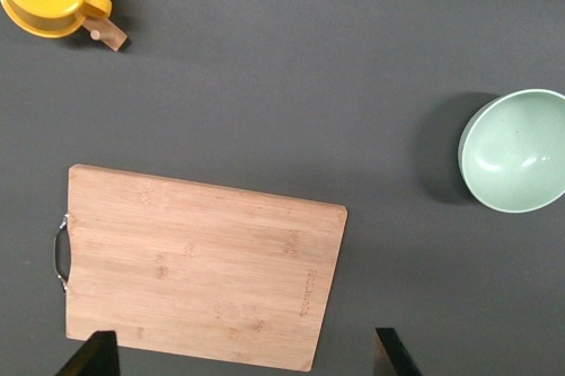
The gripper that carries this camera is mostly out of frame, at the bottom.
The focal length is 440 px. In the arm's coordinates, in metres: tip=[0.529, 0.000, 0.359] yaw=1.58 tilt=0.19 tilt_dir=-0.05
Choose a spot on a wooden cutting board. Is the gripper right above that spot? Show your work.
Wooden cutting board: pixel (193, 269)
Going straight down, the gripper lands at: (269, 160)
Error right in the picture ≈ -0.099 m
Error up in the picture ≈ -0.136 m
Picture right, in the arm's axes = (cos(yaw), sin(yaw)) = (cos(1.58), sin(1.58)) = (-0.009, 1.000)
Picture up, in the arm's axes = (-sin(yaw), cos(yaw)) = (-1.000, -0.009)
Move = error right × picture right + error up × picture up = -0.099 × (-0.009, 1.000) + (-0.136) × (-1.000, -0.009) = (0.137, -0.098) m
Target = tip + move = (0.529, 0.000) + (0.137, -0.098) = (0.666, -0.098) m
Distance to move = √(0.137² + (-0.098)²) = 0.168 m
Lined up (within 0.02 m)? 0.168 ≥ 0.02, so no
